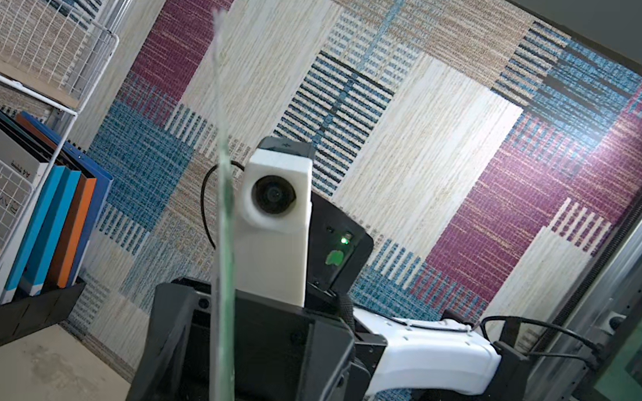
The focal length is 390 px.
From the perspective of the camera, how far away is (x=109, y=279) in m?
0.752

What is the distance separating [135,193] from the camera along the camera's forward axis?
0.755 m

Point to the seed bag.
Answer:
[223,243]

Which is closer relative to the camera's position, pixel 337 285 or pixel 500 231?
pixel 337 285

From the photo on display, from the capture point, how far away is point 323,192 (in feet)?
2.513

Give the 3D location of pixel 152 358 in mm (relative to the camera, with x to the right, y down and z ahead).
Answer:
(-72, 64, 153)

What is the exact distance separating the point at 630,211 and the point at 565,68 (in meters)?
0.243

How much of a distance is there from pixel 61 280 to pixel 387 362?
617 millimetres

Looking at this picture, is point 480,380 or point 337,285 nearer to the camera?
point 337,285

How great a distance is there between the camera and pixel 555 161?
78.1cm

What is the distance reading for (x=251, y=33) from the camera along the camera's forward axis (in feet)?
2.513

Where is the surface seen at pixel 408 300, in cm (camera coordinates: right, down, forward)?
(15.0, 17.4, 76.9)

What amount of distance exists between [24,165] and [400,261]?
25.42 inches

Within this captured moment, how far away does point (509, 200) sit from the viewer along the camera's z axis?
778 mm

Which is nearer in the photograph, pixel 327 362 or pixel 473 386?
pixel 327 362

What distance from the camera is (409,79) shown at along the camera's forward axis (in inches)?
30.46

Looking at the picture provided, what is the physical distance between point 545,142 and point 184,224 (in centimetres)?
66.4

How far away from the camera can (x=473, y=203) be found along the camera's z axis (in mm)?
776
